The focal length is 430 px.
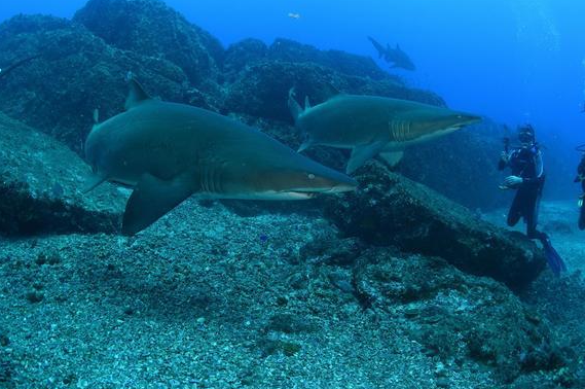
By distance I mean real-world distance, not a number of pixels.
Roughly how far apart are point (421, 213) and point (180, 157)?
4045 mm

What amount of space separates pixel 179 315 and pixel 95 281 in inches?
49.1

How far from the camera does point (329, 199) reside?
7.71m

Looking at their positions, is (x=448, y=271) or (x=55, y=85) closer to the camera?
(x=448, y=271)

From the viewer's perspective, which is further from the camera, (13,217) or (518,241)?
(518,241)

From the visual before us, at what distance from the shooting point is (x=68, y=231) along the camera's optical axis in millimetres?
6498

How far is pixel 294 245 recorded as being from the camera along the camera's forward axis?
293 inches

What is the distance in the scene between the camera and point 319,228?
8.69m

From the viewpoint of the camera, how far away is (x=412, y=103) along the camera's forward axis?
646 cm

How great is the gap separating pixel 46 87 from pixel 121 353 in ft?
34.3

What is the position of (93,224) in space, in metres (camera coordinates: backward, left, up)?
(-6.57, 3.00, -0.45)

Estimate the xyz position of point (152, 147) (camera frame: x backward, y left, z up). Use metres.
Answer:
(-4.29, 1.38, 0.47)

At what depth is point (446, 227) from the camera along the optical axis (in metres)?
6.62

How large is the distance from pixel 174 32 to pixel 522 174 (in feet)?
44.1

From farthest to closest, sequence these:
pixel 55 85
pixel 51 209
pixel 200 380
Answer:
pixel 55 85 > pixel 51 209 > pixel 200 380

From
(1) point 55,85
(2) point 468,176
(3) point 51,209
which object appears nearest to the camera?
(3) point 51,209

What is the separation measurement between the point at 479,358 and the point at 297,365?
1932mm

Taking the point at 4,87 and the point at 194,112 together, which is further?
the point at 4,87

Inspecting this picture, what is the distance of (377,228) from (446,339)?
2638mm

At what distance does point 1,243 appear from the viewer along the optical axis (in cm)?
598

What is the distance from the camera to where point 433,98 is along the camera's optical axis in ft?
70.5

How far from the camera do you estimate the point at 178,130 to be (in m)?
4.26

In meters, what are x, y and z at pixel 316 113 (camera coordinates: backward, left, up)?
(-7.25, -0.41, 1.37)
